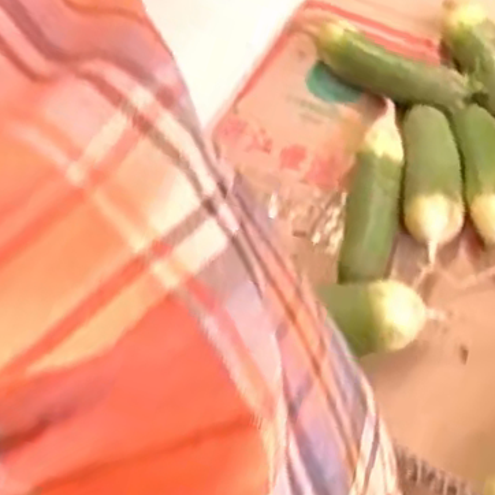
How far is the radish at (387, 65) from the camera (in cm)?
88.8
